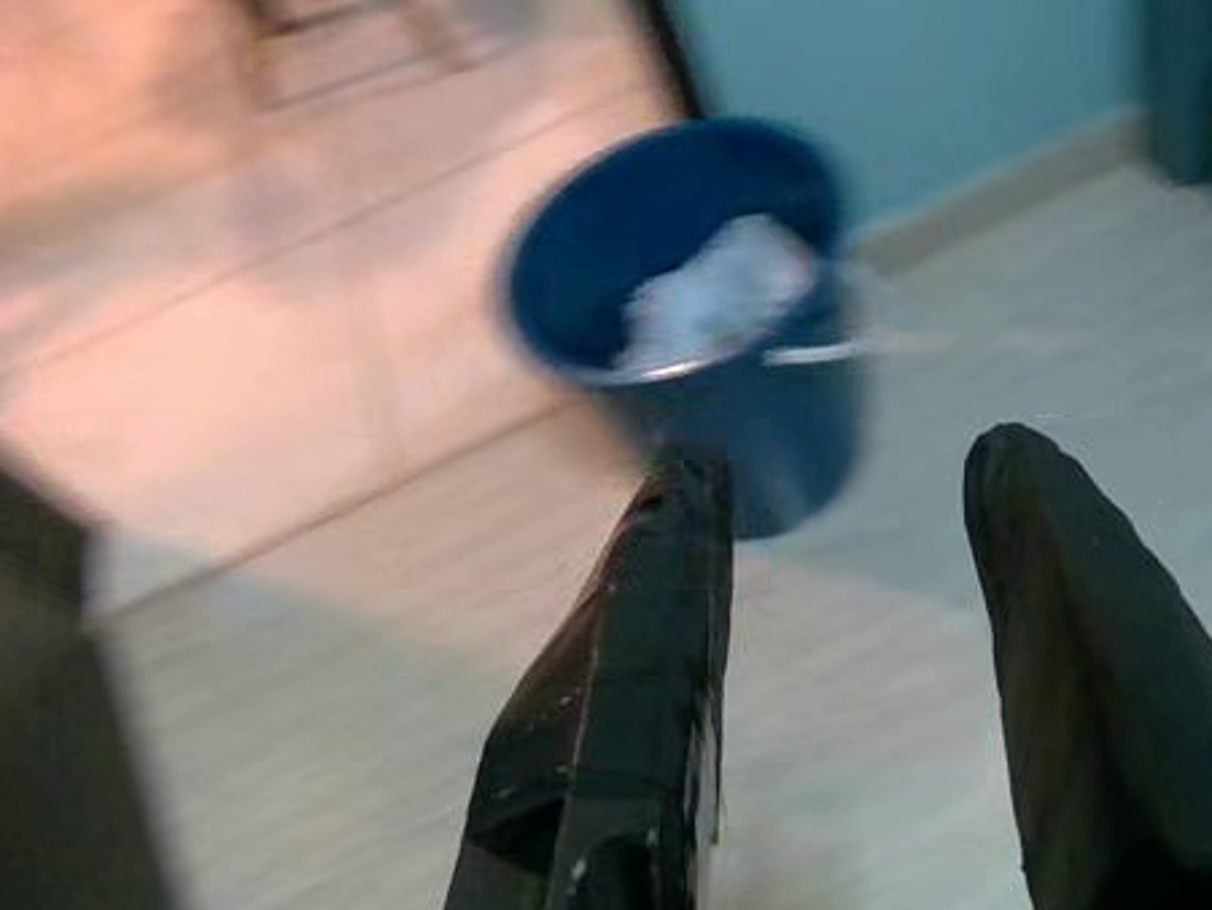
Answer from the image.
<question>Not the length, the width: how wide is the blue bin at column 766, row 407? [cm] Leave out the unit.</question>
<answer>31.8</answer>
<question>Tell me the distance from the viewpoint to the blue bin at column 766, row 407. [cm] Leave out the unit.</question>
<answer>83.7</answer>
